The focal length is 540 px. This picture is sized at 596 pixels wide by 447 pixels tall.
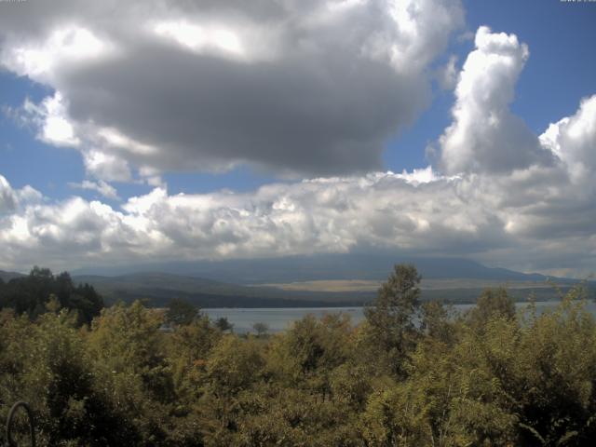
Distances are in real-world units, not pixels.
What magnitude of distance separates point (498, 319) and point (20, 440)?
12500 millimetres

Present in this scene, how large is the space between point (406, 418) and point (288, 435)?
2.60 meters

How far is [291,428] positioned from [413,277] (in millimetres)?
28354

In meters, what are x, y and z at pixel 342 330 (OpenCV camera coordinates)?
(3.54, 8.55, 43.31)

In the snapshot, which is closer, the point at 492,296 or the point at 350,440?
the point at 350,440

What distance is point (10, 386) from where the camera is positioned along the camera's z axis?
1334cm

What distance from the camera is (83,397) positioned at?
1315 cm

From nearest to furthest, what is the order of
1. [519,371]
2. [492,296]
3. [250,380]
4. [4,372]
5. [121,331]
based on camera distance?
[519,371] < [4,372] < [250,380] < [121,331] < [492,296]

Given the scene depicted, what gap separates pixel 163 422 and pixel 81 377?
137 inches

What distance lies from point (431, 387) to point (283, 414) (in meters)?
4.03

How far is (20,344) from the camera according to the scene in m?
18.2

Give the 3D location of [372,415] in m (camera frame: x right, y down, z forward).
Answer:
(1.54, 3.99, 11.21)

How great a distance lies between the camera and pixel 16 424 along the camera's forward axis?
39.8ft

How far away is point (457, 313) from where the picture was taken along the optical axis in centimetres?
3225

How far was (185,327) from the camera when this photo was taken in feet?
144

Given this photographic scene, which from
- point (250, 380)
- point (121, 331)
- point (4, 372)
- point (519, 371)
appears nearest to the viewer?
point (519, 371)

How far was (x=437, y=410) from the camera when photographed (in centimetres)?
1323

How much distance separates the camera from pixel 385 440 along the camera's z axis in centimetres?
1109

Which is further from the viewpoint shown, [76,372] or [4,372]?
[4,372]

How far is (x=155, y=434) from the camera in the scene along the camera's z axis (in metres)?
14.8

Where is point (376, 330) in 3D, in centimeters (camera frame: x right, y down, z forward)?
(541, 732, 3712)

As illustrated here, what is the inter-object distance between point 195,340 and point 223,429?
25513mm

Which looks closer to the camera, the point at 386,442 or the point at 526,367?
the point at 386,442
